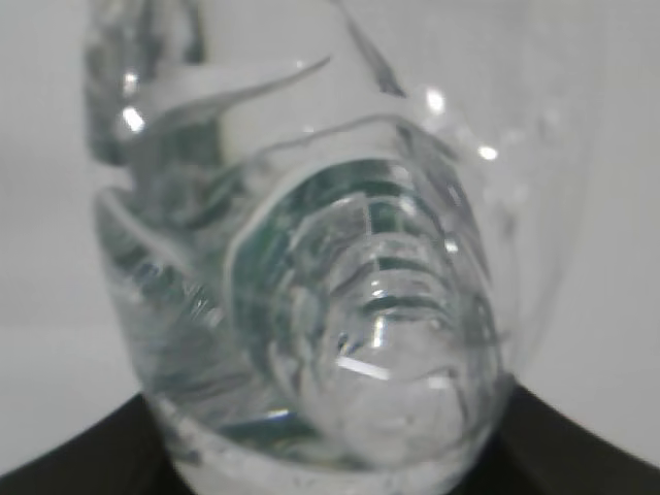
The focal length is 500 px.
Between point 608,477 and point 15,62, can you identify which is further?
point 15,62

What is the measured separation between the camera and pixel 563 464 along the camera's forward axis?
63 millimetres

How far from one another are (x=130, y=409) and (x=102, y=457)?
1.4 cm

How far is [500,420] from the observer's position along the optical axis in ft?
0.251

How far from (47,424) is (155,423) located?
321mm

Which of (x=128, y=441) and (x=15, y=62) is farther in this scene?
(x=15, y=62)

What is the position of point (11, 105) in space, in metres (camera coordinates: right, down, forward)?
(-0.233, -0.090, 0.372)

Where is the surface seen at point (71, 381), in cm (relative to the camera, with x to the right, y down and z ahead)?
(-17.9, 10.4, 35.0)

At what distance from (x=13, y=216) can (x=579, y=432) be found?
0.383m

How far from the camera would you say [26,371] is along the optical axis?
0.333 m

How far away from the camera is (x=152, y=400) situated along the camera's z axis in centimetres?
8.2

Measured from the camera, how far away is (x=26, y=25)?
1.269 ft

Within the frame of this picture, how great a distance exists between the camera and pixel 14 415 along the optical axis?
321 millimetres

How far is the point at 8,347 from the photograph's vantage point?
1.081 ft

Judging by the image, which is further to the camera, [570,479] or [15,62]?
[15,62]

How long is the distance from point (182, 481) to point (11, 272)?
331mm

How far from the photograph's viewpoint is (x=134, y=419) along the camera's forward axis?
7.7cm

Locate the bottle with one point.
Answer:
(309, 268)
